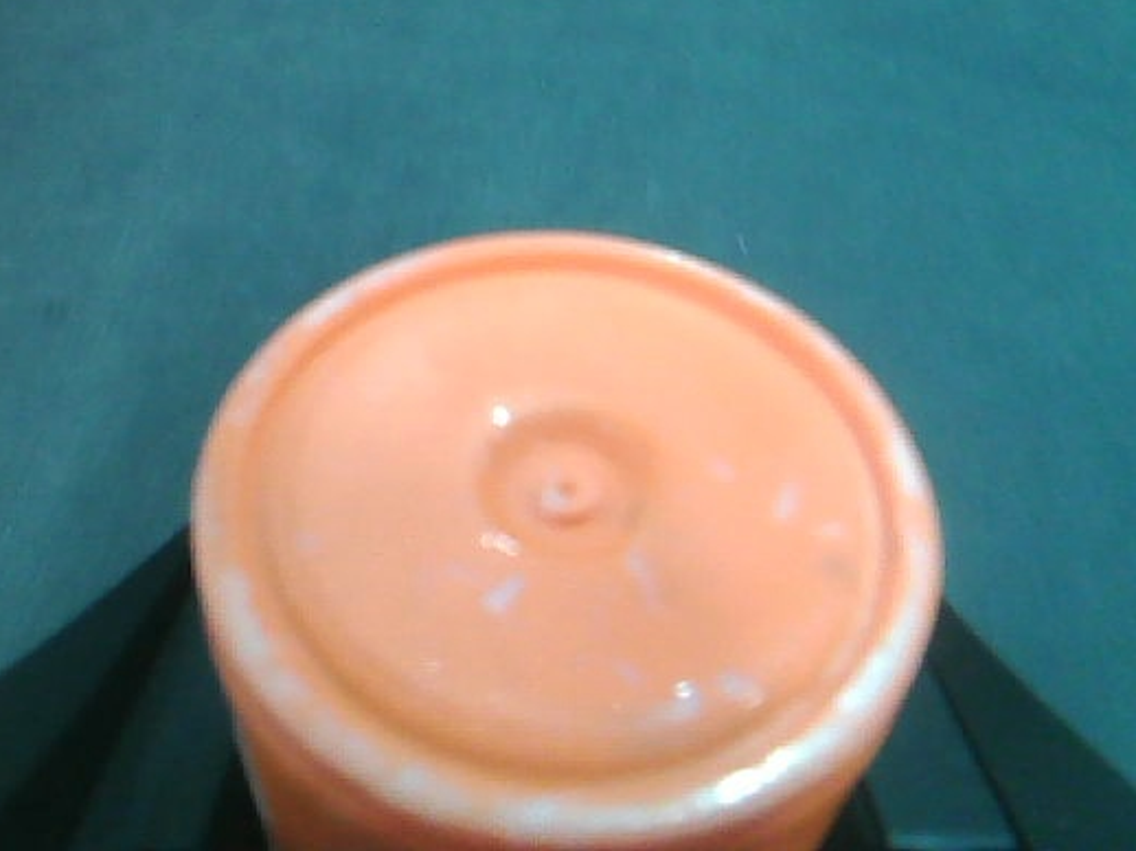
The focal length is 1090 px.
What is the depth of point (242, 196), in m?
0.42
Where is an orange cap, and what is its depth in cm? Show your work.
Location: (569, 545)
Edges: (193, 539), (937, 543)
Size in pixels = √((937 − 193)² + (543 − 539)²) = 744 px
Actual size ≈ 5.1 cm
Depth = focal length × actual size / size in pixels = 1090 × 5.1 / 744 = 7.5 cm
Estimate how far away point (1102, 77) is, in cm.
44.1
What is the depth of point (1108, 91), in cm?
43.6
